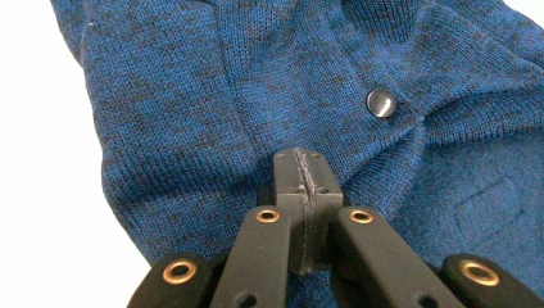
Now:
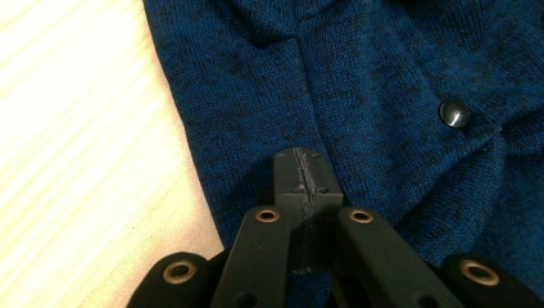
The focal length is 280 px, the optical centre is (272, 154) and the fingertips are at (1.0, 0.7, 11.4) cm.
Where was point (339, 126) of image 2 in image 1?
[260, 113]
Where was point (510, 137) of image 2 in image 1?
[432, 126]
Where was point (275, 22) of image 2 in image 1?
out of view
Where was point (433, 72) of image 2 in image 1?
[360, 61]
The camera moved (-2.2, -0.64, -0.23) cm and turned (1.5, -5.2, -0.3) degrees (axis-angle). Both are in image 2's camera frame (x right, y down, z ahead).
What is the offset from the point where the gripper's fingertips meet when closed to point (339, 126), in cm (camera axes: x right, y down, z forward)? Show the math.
Match in image 1: (260, 113)
Lens distortion: small
With the camera's turn undone = (260, 113) rotated by (-1.5, 5.2, 0.3) degrees = (286, 120)
Parallax in x = 286 - 339 = -53 px
Pixels from centre = 286 - 272 = 14 px
Depth = (focal length * move right - pixels from centre * move ahead) / parallax = (280 * (-2.2) - 14 * (-0.23)) / (-53) = (-616 - (-3.22)) / (-53) = -612.78 / (-53) = 11.6 cm
Right of the camera = (x - centre x) * depth / focal length = (339 - 272) * 11.6 / 280 = 2.8 cm
Down from the camera = (y - centre y) * depth / focal length = (126 - 154) * 11.6 / 280 = -1.2 cm
Offset = (right, down, depth) - fingertips = (2.8, -1.2, 11.6) - (1.0, 0.7, 11.4) = (1.8, -1.9, 0.2) cm
Would the fingertips close on that exact spot? maybe
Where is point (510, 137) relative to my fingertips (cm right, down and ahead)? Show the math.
Match in image 1: (432, 126)
Lens distortion: small
With the camera's turn undone = (432, 126) rotated by (-1.5, 5.2, 0.3) degrees = (467, 133)
Parallax in x = 467 - 510 = -43 px
Pixels from centre = 467 - 272 = 195 px
Depth = (focal length * move right - pixels from centre * move ahead) / parallax = (280 * (-2.2) - 195 * (-0.23)) / (-43) = (-616 - (-44.85)) / (-43) = -571.15 / (-43) = 13.3 cm
Right of the camera: about 11.5 cm
Down from the camera: about -0.8 cm
Offset = (right, down, depth) - fingertips = (11.5, -0.8, 13.3) - (1.0, 0.7, 11.4) = (10.5, -1.5, 1.9) cm
Would the fingertips close on that exact spot? no
